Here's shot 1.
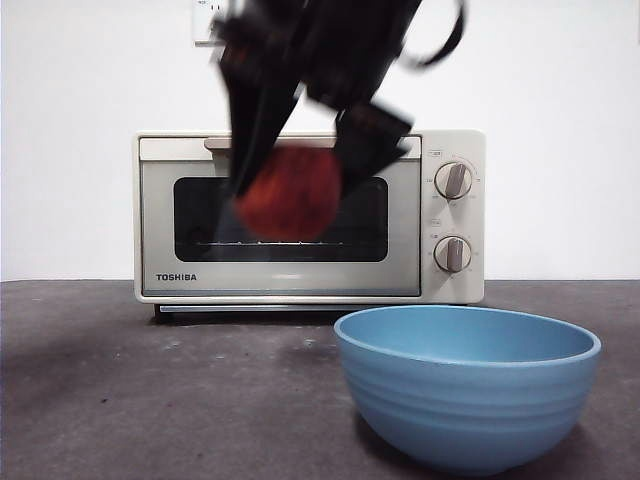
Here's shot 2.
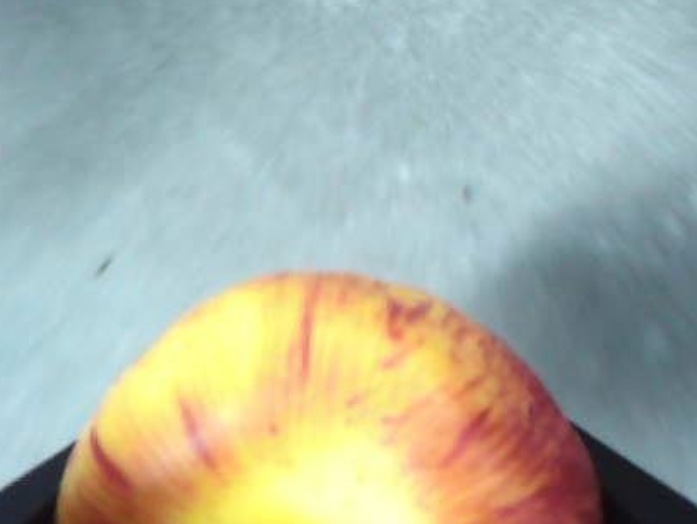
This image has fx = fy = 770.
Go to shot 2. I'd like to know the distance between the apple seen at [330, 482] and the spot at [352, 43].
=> 19.2cm.
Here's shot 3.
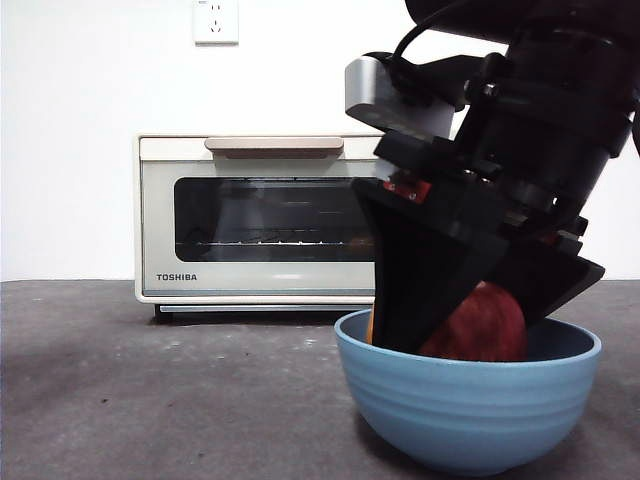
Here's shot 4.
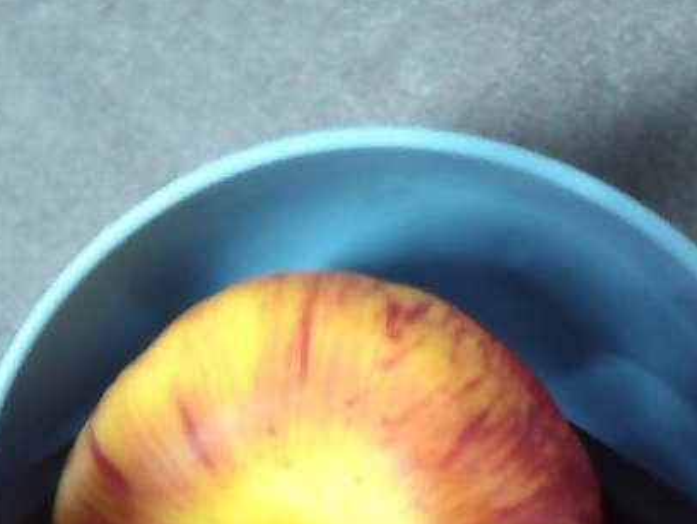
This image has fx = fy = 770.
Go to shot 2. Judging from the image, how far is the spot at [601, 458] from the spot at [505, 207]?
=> 13.6cm.
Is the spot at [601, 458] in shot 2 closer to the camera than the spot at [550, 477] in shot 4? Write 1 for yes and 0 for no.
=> 0
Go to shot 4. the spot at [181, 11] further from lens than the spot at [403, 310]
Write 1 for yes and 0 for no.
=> 1
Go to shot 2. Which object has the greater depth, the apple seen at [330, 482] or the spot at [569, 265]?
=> The spot at [569, 265].
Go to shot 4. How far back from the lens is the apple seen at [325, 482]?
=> 8.5cm.
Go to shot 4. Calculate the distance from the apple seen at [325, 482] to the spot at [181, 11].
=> 12.0cm.
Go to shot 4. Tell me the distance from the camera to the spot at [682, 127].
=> 15.4cm.
